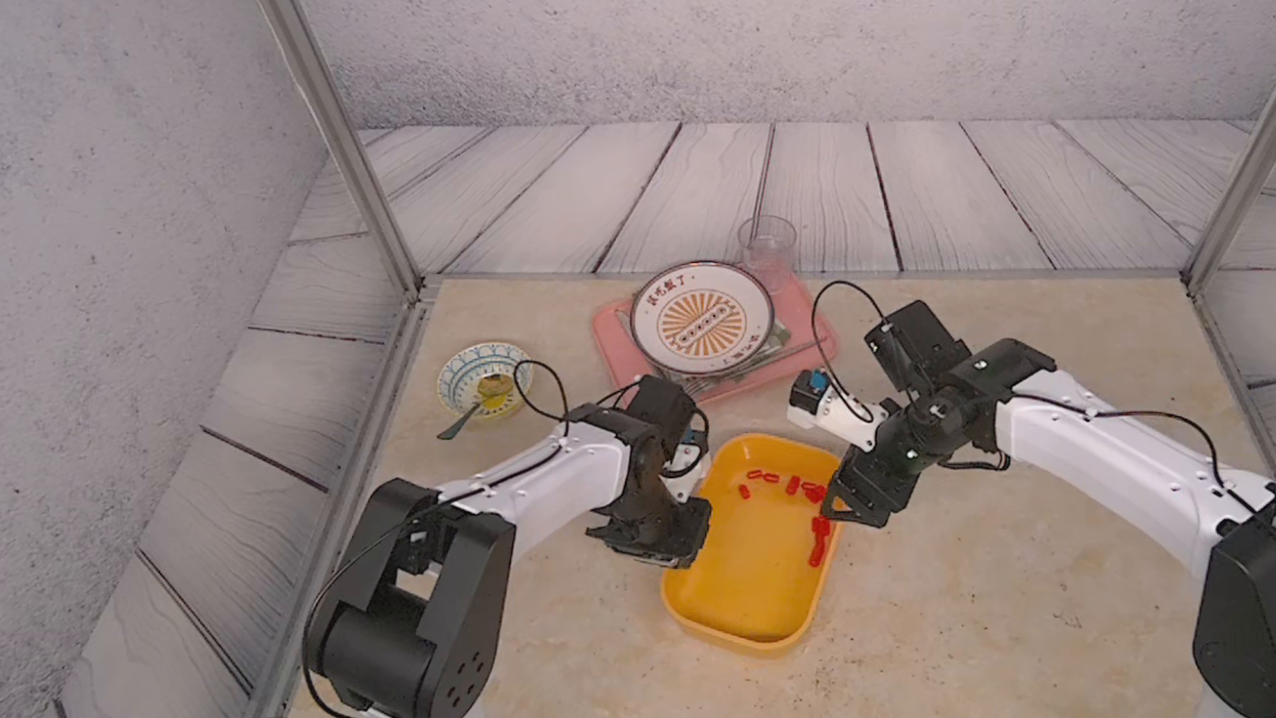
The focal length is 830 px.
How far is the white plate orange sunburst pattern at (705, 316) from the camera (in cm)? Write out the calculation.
Edge pixels: (636, 301), (774, 332)
True size ≈ 20.2 cm
Apparent size = sqrt((774 - 636)^2 + (332 - 301)^2) = 141 px
Depth = focal length * true size / apparent size = 830 * 20.2 / 141 = 118.9 cm
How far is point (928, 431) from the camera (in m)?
0.717
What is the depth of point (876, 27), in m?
0.983
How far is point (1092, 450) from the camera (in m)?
0.558
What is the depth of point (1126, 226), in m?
1.212
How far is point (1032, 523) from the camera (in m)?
0.978
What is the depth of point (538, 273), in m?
1.258
